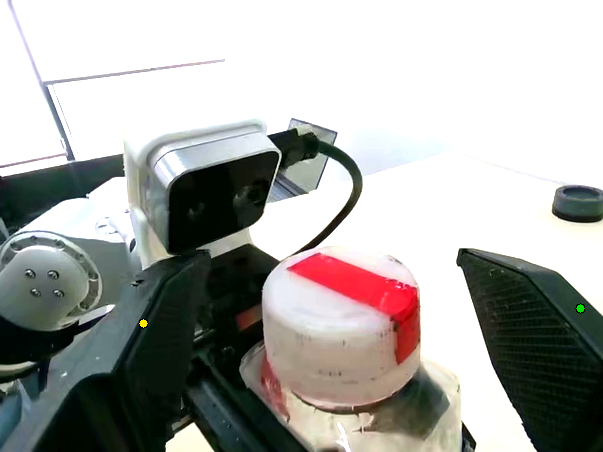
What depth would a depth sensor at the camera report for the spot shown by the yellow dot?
The distance from the camera to the spot shown by the yellow dot comes out to 6.4 centimeters.
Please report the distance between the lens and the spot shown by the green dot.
From the viewpoint of this photo, the spot shown by the green dot is 6.7 centimeters away.
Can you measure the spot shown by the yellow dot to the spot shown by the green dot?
Measured point to point, the spot shown by the yellow dot and the spot shown by the green dot are 7.9 centimeters apart.
